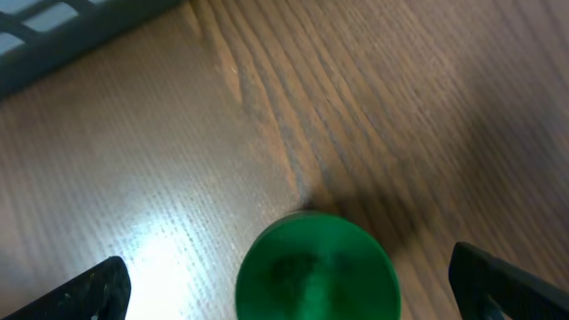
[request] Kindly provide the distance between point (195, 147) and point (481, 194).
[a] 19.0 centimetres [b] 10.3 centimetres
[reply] a
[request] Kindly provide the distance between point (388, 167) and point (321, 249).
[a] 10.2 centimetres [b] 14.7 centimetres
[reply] a
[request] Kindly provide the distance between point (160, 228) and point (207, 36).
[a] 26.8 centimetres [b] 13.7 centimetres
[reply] b
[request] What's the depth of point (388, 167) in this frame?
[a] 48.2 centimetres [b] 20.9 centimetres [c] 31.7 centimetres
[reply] b
